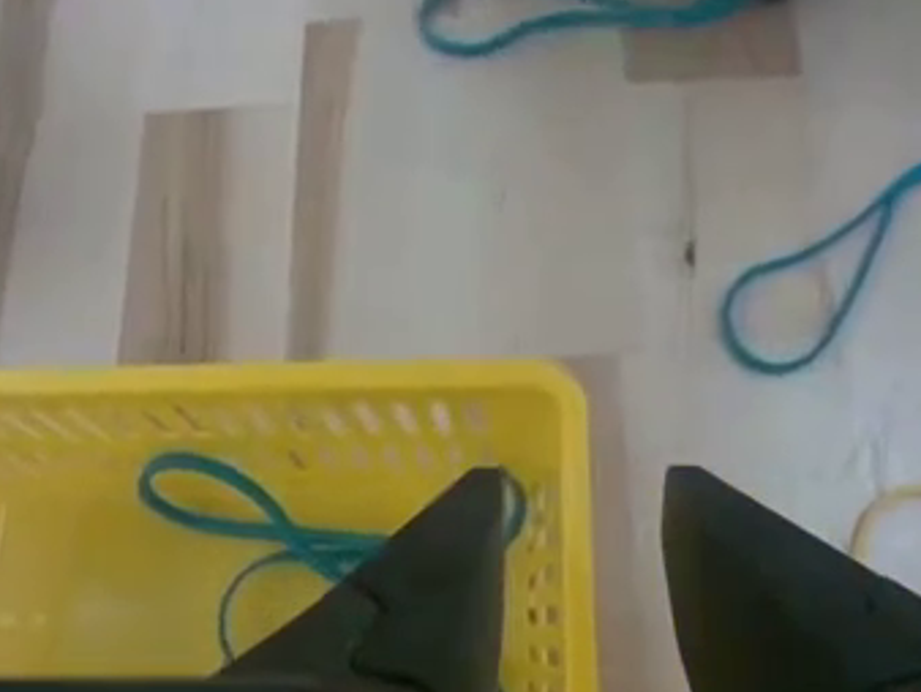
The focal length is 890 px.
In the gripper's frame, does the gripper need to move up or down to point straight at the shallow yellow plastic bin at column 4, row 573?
down
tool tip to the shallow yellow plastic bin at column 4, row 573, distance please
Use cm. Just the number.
16
